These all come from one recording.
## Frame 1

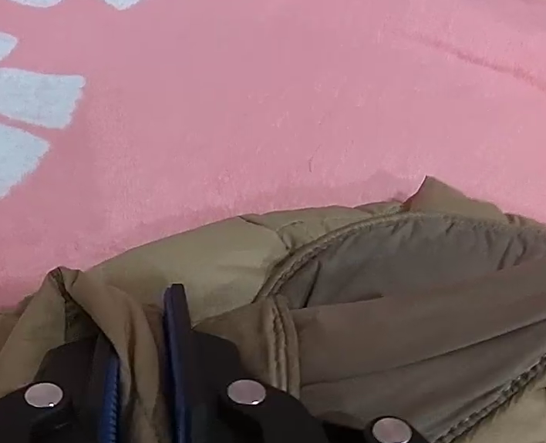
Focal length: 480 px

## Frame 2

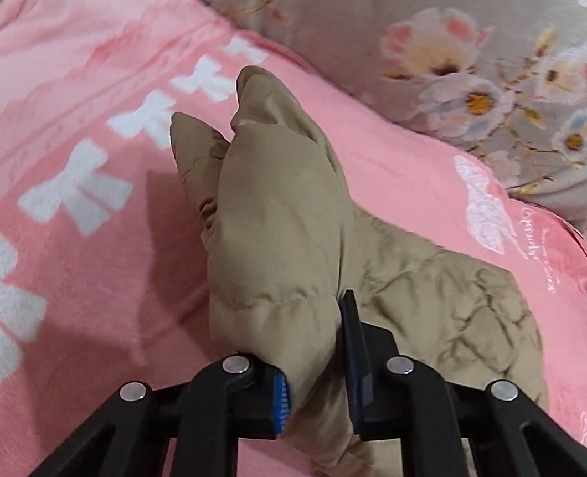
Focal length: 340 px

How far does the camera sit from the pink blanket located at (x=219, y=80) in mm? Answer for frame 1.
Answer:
231mm
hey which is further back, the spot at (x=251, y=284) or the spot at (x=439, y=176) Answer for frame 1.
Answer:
The spot at (x=439, y=176)
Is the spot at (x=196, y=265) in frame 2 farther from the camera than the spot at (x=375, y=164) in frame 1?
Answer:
Yep
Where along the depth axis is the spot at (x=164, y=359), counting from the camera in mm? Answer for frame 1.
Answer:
98mm
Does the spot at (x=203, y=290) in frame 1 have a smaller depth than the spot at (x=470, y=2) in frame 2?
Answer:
Yep
